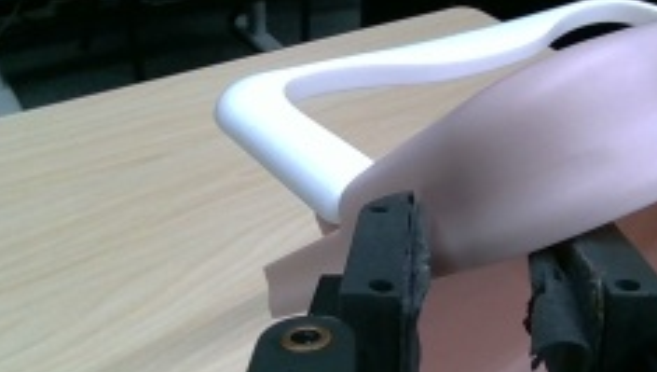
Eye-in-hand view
Q1. The surface at column 510, row 102 or the surface at column 110, row 12, which one's closer?
A1. surface at column 510, row 102

Q2. Tell me the distance from the viewpoint to the surface at column 546, row 216. [centimeters] Digits only.
A2. 8.7

Q3. What's nearer the camera in this picture, the surface at column 294, row 23 or the surface at column 222, row 286?
A3. surface at column 222, row 286

Q4. what is distance of the surface at column 227, row 342 to the camera
[centimeters] Digits only.
A4. 36.2

